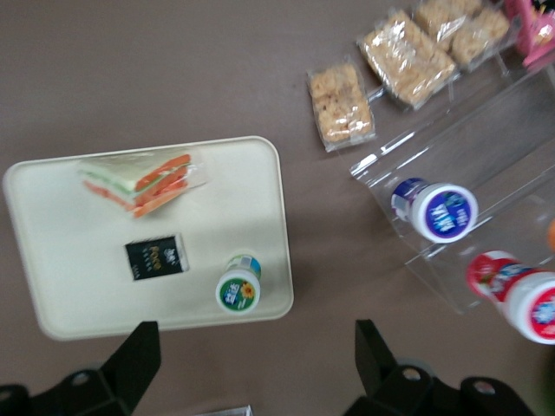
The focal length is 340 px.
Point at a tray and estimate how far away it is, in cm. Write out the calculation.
Location: (74, 234)
Endpoints: (21, 253), (285, 225)
Span in the image = sqrt((285 - 21)^2 + (253 - 225)^2) = 265 px
Real span: about 39.1 cm
Distance from the camera = focal length * real span / span in the image = 340 * 39.1 / 265 = 50.2 cm
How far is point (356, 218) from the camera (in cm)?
47.9
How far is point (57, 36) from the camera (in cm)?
43.5
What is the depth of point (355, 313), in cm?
50.5
